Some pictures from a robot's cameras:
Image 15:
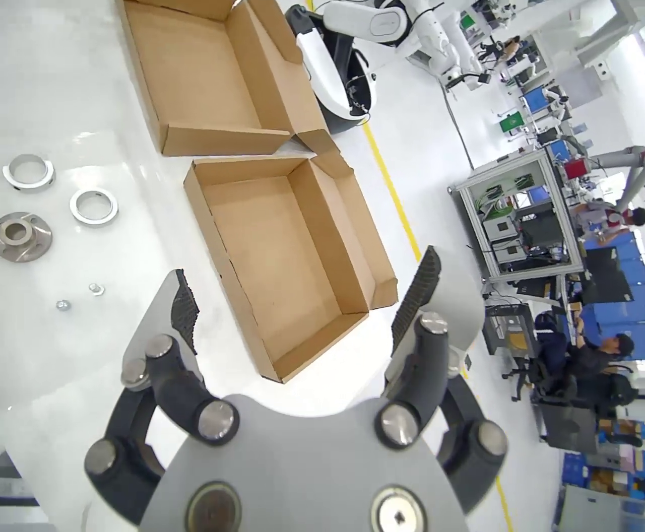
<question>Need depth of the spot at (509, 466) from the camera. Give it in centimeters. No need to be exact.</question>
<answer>Around 238 cm.</answer>
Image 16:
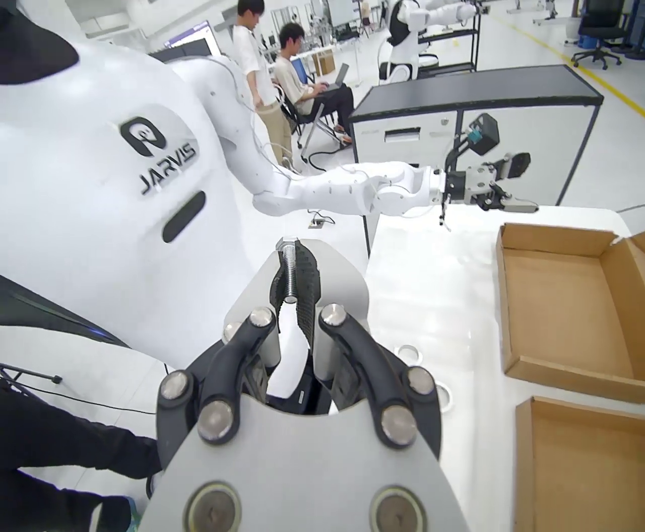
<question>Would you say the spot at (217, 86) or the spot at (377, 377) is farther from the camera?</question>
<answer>The spot at (217, 86).</answer>
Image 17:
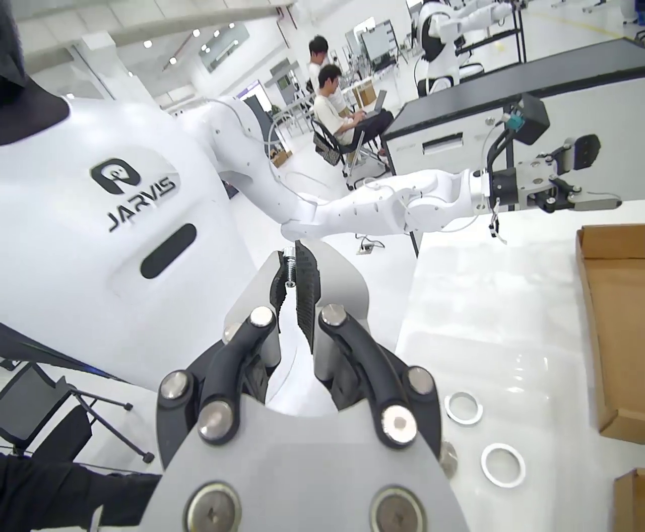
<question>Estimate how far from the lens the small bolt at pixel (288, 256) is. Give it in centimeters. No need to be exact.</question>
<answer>Around 13 cm.</answer>
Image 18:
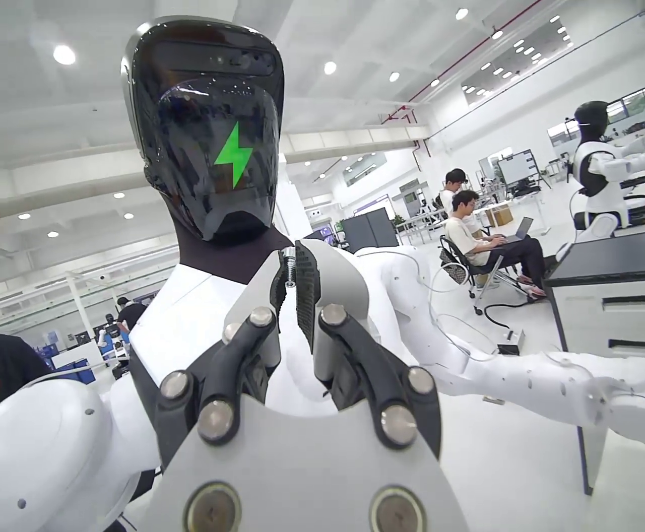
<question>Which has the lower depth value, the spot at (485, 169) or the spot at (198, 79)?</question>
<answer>The spot at (198, 79).</answer>
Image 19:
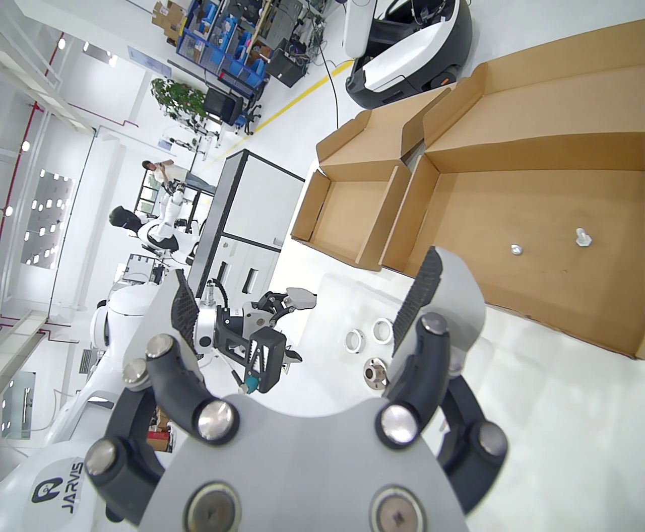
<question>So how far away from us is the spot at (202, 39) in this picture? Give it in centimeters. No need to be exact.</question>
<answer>Around 386 cm.</answer>
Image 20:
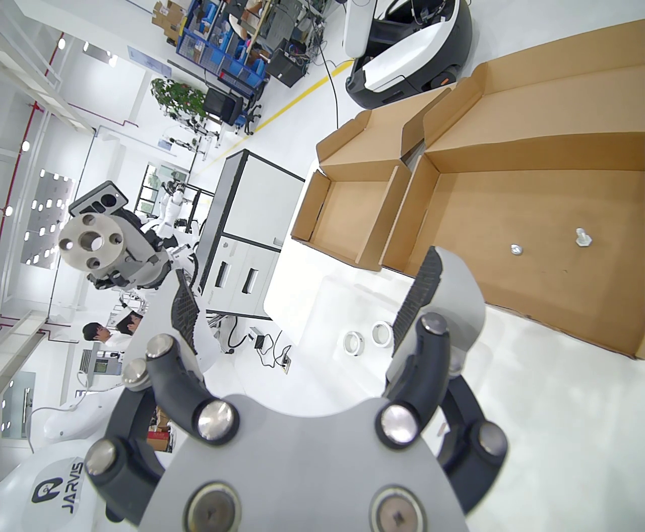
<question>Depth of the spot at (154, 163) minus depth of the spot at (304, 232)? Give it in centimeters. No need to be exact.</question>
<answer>Around 473 cm.</answer>
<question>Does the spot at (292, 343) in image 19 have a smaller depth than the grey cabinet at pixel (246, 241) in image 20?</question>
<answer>Yes.</answer>
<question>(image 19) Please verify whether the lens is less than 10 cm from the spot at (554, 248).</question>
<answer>No.</answer>
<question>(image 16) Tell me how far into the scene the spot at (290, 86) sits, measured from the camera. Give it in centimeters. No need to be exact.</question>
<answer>Around 228 cm.</answer>
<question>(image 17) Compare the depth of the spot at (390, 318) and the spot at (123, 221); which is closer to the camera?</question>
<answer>The spot at (123, 221).</answer>
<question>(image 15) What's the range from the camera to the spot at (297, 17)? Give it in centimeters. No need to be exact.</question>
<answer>Around 124 cm.</answer>
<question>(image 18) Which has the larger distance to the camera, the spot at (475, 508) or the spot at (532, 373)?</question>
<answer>The spot at (475, 508).</answer>
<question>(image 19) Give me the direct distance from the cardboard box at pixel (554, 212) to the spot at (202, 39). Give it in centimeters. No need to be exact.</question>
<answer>Around 554 cm.</answer>
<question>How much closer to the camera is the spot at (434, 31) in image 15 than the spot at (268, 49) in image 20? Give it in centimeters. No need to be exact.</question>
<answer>239 cm.</answer>
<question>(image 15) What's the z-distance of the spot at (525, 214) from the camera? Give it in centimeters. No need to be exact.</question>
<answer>Around 249 cm.</answer>
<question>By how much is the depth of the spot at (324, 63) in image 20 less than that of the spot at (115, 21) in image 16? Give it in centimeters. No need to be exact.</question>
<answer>124 cm.</answer>
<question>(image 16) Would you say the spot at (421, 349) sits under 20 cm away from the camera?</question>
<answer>No.</answer>
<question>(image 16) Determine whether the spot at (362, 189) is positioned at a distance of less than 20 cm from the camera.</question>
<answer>No.</answer>
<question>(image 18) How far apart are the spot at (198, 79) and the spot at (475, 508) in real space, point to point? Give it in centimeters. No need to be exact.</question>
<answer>Around 158 cm.</answer>
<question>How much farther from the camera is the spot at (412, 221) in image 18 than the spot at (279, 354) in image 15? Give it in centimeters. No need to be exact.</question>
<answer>512 cm.</answer>
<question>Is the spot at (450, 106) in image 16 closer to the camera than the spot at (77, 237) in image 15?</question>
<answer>No.</answer>
